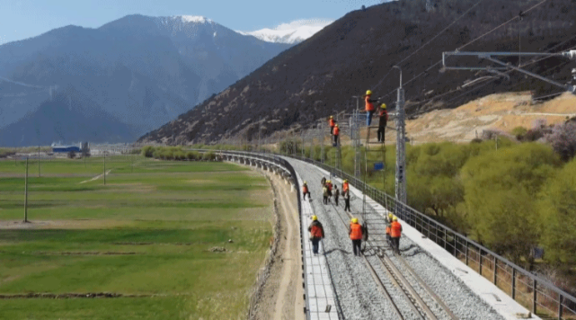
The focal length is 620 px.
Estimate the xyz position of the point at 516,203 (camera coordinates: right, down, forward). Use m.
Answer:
(10.57, 2.02, 28.61)

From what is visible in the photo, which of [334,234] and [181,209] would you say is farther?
[181,209]

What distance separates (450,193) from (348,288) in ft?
81.3

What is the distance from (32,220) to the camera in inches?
1916

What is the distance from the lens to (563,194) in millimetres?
24766

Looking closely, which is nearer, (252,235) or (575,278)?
(575,278)

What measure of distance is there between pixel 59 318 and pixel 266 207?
3742 cm

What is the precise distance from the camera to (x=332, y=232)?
28.4 metres

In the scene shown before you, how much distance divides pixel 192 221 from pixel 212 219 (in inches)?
76.6

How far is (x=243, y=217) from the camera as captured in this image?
5197cm

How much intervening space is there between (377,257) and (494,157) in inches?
660

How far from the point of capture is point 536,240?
27594 millimetres

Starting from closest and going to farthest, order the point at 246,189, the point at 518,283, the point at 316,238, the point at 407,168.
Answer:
the point at 316,238 < the point at 518,283 < the point at 407,168 < the point at 246,189

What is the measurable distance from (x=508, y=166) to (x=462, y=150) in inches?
705

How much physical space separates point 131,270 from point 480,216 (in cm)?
1768

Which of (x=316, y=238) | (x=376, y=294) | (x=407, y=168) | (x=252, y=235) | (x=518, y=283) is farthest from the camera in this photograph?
(x=407, y=168)

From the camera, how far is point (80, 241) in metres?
39.2

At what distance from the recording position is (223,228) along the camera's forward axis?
45.7m

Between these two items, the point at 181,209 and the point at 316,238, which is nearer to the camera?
the point at 316,238

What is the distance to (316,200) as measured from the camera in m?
41.8

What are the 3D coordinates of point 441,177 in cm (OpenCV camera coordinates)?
(1126, 128, 4525)

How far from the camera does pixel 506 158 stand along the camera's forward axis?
35.0 meters

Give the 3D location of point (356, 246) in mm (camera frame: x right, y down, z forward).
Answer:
(2525, 3206, 22828)
